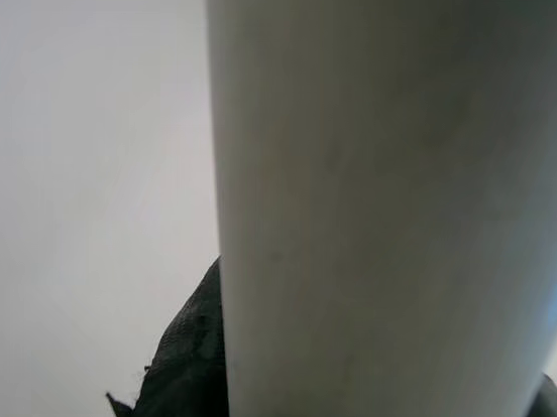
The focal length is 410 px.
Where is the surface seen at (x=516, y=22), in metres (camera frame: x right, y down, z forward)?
(0.032, -0.025, 0.053)

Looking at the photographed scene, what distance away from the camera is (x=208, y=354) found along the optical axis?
6.3 cm

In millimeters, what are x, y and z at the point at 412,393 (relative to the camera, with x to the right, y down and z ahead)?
(19, 27, 59)

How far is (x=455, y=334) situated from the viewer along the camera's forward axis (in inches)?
2.37

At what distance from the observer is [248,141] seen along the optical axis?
0.061m

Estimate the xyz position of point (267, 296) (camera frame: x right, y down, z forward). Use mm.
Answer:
(-2, 13, 62)

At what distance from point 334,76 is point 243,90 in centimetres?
1.3

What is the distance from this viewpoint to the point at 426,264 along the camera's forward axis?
0.056 m

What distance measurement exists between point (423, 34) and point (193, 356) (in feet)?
0.182

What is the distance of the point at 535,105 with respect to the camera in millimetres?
61

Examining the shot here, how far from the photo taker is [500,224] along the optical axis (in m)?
0.062

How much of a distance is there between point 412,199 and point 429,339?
21 mm

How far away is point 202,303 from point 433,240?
0.124ft

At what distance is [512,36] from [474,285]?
0.035 metres

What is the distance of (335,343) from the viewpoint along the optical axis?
0.191 ft

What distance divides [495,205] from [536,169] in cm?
2.3

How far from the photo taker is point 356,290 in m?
0.057

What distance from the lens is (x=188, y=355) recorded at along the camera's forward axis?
0.203 ft
